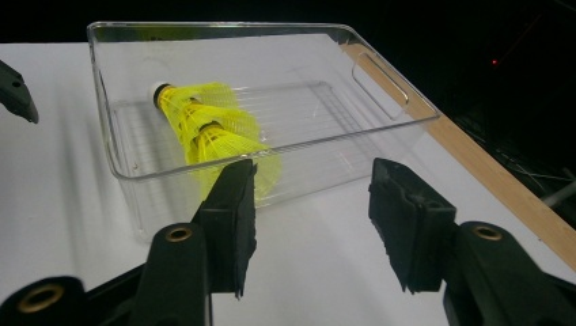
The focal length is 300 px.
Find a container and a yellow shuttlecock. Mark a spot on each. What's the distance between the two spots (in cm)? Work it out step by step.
Container: at (343, 113), depth ~ 35.8 cm
Yellow shuttlecock: at (215, 127), depth ~ 21.8 cm
Difference in the image plane ~ 12.5 cm
Depth difference = 35.8 - 21.8 = 14.0 cm
Total distance = sqrt(difference in the image plane**2 + depth difference**2) = sqrt(12.5**2 + 14.0**2) = 18.8 cm
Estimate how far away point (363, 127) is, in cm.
35.1
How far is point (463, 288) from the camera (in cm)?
6.5
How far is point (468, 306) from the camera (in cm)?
6.3
